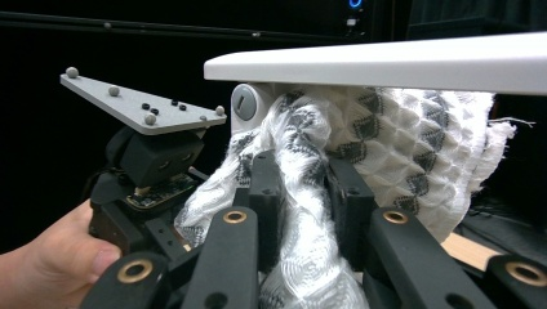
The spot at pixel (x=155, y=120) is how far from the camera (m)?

0.142 meters

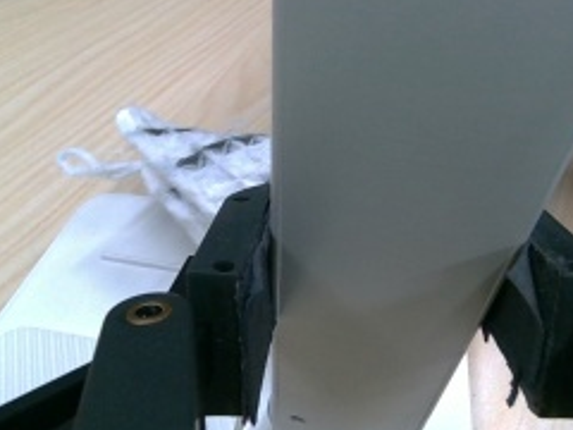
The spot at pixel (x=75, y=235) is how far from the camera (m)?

0.242 meters

